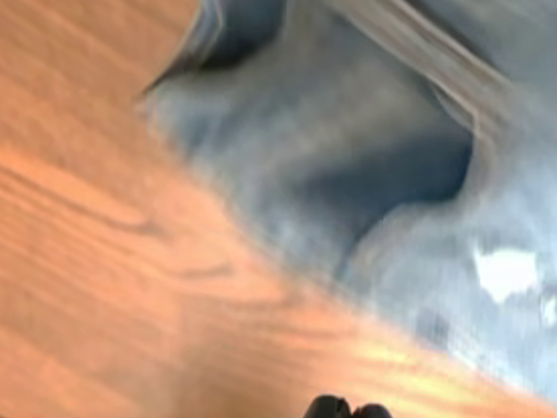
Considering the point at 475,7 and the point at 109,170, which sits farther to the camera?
the point at 109,170

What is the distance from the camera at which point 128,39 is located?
9.80 inches

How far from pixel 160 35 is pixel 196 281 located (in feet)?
0.367

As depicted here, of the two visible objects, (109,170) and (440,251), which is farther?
(109,170)

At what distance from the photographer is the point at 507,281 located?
25.0 cm

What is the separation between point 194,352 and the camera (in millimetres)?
327

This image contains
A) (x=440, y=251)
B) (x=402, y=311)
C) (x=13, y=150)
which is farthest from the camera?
(x=13, y=150)

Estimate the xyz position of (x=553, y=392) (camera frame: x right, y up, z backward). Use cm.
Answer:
(11.8, -7.9, -27.1)

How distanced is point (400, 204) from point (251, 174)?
0.197 ft

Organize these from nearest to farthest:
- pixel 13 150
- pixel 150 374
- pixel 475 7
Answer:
pixel 475 7 → pixel 13 150 → pixel 150 374

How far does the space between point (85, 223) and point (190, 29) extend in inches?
4.33

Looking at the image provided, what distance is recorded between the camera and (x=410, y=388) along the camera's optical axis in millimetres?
295

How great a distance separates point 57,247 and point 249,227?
10.0 cm

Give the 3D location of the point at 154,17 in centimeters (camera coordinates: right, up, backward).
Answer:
(-4.4, 6.9, -24.1)

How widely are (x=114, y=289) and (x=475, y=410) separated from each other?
177mm

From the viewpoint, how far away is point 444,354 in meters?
0.278

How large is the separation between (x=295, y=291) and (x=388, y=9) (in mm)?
129

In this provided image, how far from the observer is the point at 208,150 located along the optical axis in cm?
26.3

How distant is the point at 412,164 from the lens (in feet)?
0.777

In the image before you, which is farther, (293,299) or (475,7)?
(293,299)

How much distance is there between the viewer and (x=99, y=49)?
255mm

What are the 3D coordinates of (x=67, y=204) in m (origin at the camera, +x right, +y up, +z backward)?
(-0.092, 0.002, -0.302)

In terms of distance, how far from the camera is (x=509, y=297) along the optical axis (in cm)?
25.3
